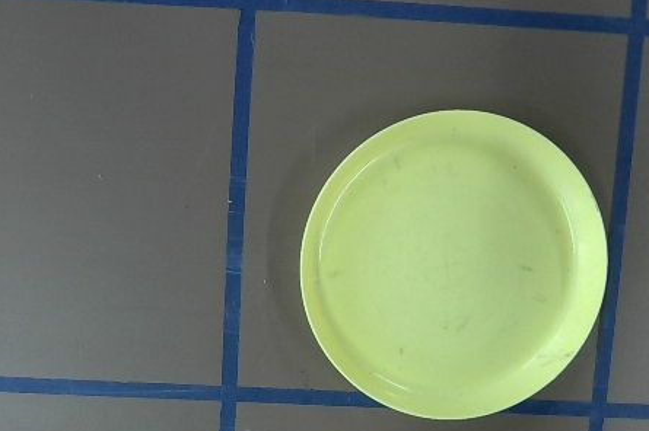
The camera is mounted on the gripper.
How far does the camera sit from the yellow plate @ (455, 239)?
Depth: 41.6 cm.

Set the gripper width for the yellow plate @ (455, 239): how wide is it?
Around 18.6 cm across.

